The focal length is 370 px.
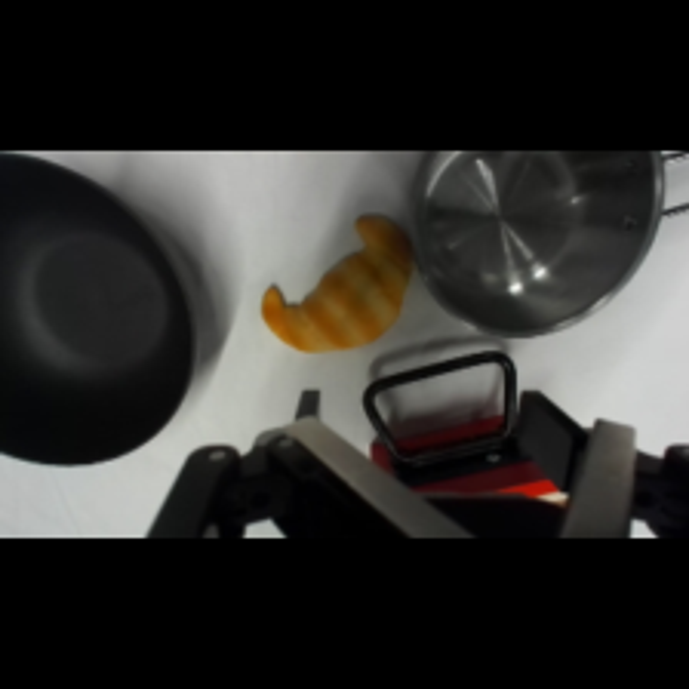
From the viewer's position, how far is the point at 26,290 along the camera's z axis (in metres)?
0.249

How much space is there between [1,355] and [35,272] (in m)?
0.061

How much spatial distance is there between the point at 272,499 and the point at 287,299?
0.563 ft

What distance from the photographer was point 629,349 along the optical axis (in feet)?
0.899

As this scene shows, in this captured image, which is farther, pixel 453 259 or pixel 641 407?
pixel 641 407

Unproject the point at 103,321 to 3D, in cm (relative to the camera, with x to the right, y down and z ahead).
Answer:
(-16.9, -1.9, 25.9)

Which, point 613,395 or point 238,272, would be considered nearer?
point 238,272

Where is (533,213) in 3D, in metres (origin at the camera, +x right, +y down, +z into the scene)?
(0.120, -0.087, 0.237)

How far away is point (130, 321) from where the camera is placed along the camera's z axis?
0.850ft

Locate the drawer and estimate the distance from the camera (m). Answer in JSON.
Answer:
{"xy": [447, 422], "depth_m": 0.292}

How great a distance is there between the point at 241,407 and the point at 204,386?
1.25 inches

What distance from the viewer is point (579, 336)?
27.1cm

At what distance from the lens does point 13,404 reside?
9.76 inches

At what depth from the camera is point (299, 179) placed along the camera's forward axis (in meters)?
0.234

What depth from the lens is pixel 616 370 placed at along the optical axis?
0.279 metres

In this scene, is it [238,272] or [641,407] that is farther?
[641,407]

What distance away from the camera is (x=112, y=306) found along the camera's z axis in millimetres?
255

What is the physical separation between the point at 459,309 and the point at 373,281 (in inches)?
2.17
